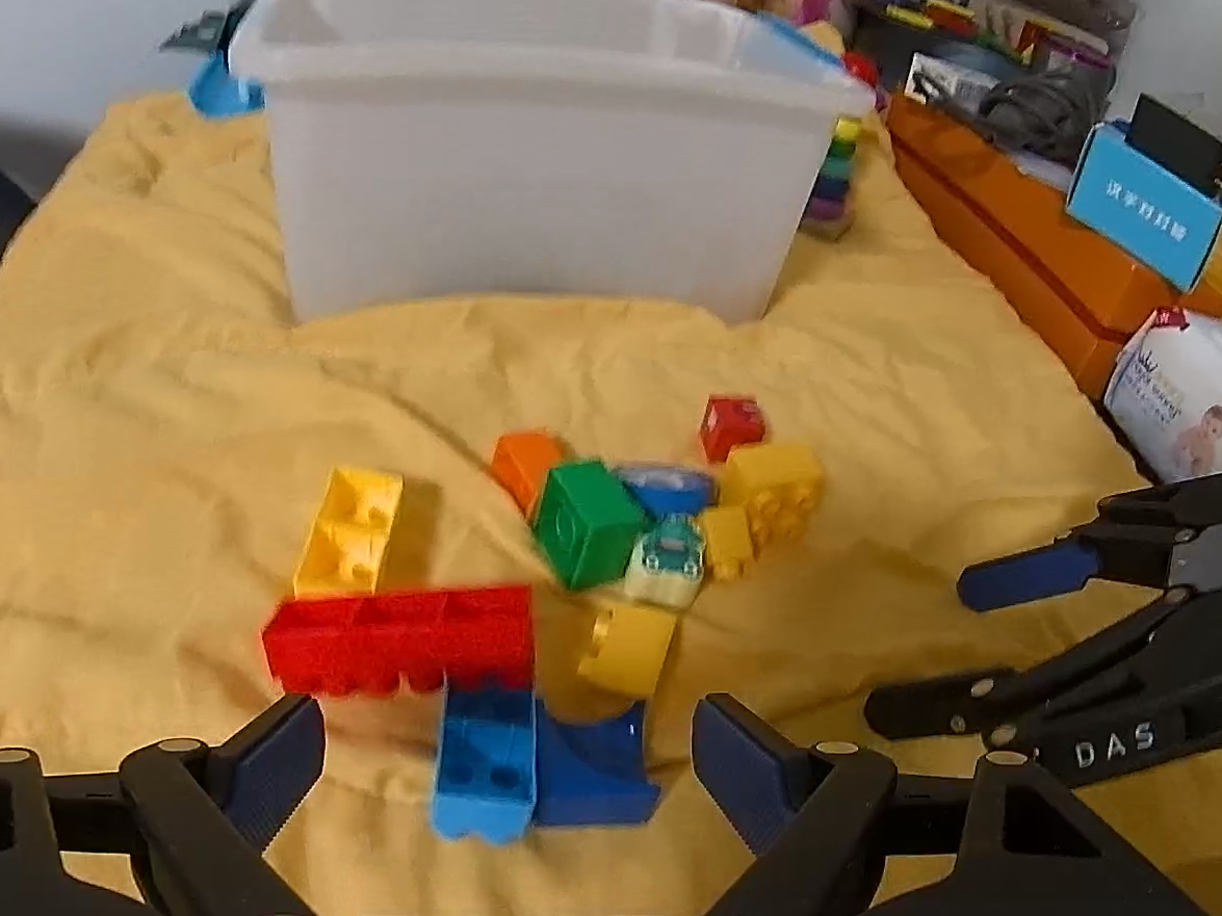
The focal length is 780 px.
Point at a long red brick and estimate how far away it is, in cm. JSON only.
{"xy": [405, 647], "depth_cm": 19.5}
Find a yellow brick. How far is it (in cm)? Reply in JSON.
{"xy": [353, 527], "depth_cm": 23.2}
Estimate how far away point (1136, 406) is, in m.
0.35
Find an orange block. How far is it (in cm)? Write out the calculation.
Location: (526, 460)
Edge pixels: (505, 492), (542, 432)
Size in the image = √((542 − 505)² + (492 − 432)²) = 70 px
Actual size ≈ 2.6 cm
Distance from the camera = focal length × actual size / size in the image = 780 × 2.6 / 70 = 29.0 cm
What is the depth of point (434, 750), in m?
0.20
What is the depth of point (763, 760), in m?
0.11
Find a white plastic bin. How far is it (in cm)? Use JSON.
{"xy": [540, 179], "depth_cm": 28.8}
